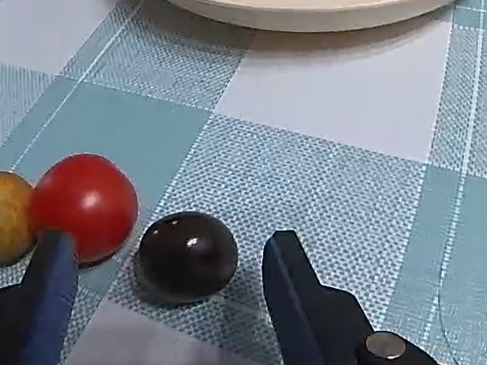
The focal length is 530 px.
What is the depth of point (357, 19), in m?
0.199
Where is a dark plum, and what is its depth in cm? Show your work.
Pixel: (188, 256)
Edges: (134, 258), (238, 258)
Apparent span = 238 - 134 = 104 px
Actual span ~ 3.2 cm
Depth = focal length * actual span / apparent span = 530 * 3.2 / 104 = 16.3 cm
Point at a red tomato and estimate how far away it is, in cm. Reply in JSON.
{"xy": [83, 207], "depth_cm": 16.3}
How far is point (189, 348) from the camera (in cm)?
15.4
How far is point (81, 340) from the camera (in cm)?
16.4
